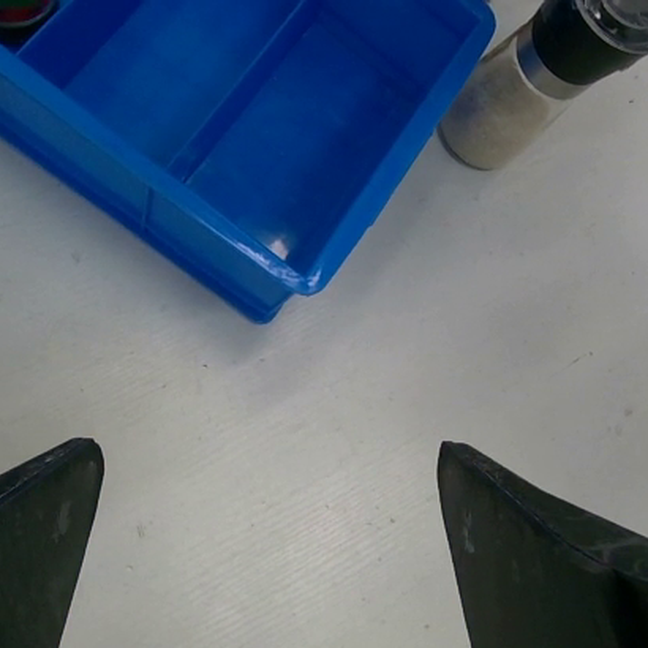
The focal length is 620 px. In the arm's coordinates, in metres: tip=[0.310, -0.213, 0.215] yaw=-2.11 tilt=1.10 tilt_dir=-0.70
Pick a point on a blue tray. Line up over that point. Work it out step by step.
Blue tray: pixel (248, 133)
Where the gripper would land: (172, 482)
Offset right in the picture: about 0.035 m
Offset up in the picture: about 0.204 m
Picture right, in the arm's axes = (cos(yaw), sin(yaw)) = (cos(-2.11), sin(-2.11)) = (-0.513, -0.858)
Picture up, in the arm's axes = (-sin(yaw), cos(yaw)) = (0.858, -0.513)
Move = offset right * picture right + offset up * picture up = 0.035 * (-0.513, -0.858) + 0.204 * (0.858, -0.513) = (0.157, -0.135) m
Goal = tip + move = (0.310, -0.213) + (0.157, -0.135) = (0.467, -0.348) m
Length of the move = sqrt(0.157^2 + (-0.135)^2) = 0.207 m
Lined up to begin with (within 0.02 m)? 0.207 >= 0.02, so no
